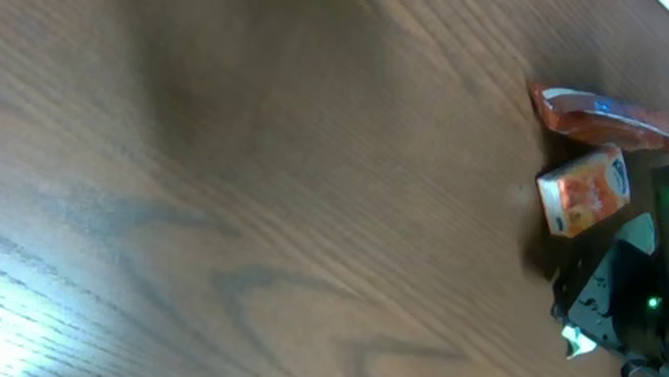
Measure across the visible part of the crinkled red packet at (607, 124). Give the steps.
True span ≈ 3.7 cm
Endpoints: (603, 144), (614, 98)
Span in pixels = √((614 − 603)² + (144 − 98)²) = 47 px
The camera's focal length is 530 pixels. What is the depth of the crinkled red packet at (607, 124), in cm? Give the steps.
Depth = focal length × true span / span in pixels = 530 × 3.7 / 47 = 41.7 cm
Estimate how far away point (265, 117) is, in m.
0.350
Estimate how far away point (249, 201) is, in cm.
35.1
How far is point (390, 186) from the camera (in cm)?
38.8
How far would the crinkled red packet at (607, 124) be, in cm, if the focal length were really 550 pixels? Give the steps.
Depth = focal length × true span / span in pixels = 550 × 3.7 / 47 = 43.3 cm
